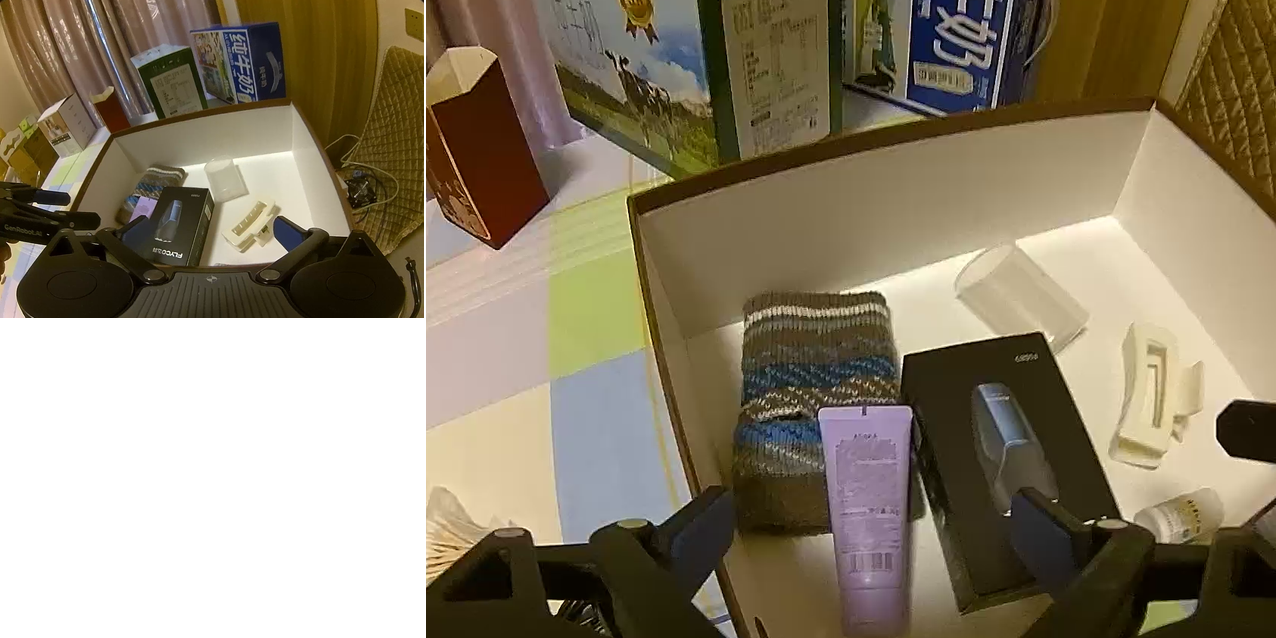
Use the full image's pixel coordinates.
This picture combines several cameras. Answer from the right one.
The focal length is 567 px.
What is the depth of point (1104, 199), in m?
0.398
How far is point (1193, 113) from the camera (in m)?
0.680
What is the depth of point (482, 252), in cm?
38.6
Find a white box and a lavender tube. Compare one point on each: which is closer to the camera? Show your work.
White box: at (889, 212), depth: about 32.3 cm
Lavender tube: at (874, 523), depth: about 24.9 cm
Comparison: 24.9 < 32.3
Closer to the camera: lavender tube
